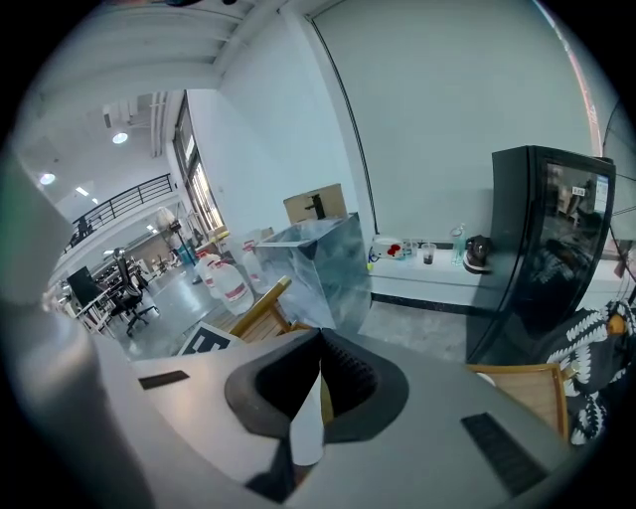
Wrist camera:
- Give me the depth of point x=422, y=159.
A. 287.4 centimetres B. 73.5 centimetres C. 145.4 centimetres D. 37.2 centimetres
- B.
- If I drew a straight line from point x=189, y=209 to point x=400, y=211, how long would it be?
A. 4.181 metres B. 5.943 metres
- B.
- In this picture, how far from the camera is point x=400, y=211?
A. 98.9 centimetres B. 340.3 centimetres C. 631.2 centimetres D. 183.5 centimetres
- A.
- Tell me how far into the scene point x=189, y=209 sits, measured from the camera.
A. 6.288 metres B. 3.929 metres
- B.
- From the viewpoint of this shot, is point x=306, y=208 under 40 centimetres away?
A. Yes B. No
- B.
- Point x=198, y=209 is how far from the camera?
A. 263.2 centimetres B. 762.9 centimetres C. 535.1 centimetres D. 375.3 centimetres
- D.
